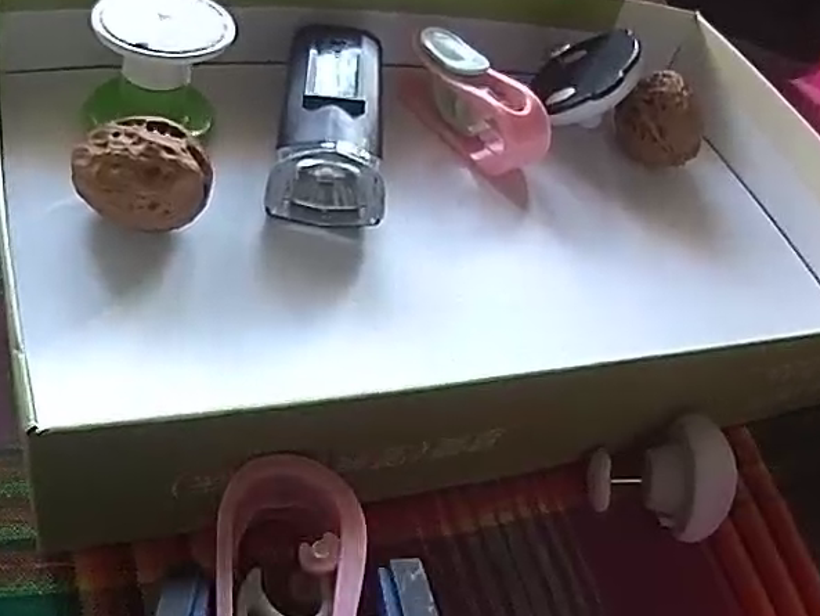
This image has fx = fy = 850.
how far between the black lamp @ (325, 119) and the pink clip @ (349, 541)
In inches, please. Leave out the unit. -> 4.3
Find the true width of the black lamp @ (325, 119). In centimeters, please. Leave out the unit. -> 2.4
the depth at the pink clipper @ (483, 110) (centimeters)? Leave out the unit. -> 21.8
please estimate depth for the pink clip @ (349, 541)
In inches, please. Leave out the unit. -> 4.8
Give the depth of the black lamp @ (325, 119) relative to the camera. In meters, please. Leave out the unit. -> 0.193
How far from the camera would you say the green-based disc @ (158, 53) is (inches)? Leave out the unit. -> 7.1
